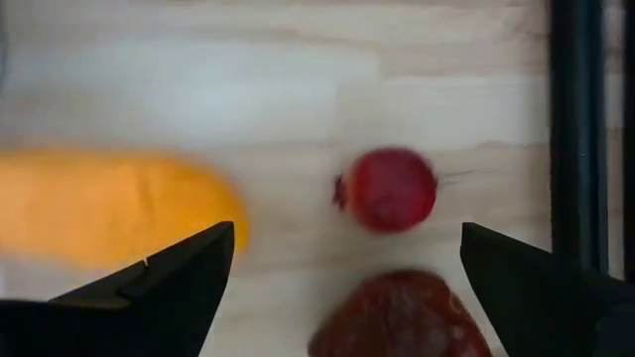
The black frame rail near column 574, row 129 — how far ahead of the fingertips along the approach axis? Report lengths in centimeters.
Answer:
Something like 10.1 centimeters.
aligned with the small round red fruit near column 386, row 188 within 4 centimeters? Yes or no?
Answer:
yes
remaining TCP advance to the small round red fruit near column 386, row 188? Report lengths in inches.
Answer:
Looks like 1.9 inches.
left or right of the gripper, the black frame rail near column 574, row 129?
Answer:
It's right for the black frame rail near column 574, row 129.
